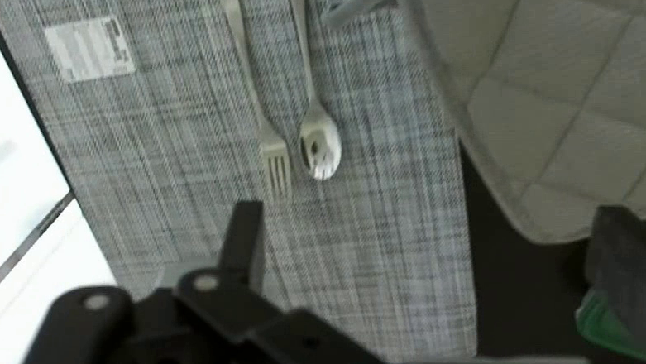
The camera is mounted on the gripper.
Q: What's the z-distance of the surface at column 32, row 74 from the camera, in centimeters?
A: 46.7 centimeters
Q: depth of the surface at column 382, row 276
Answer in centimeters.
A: 54.1 centimeters
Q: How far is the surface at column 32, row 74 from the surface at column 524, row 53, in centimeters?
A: 36.8 centimeters
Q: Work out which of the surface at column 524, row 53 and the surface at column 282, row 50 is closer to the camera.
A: the surface at column 524, row 53
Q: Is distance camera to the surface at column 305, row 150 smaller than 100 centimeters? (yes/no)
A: yes
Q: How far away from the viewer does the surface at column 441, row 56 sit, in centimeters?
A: 30.5 centimeters
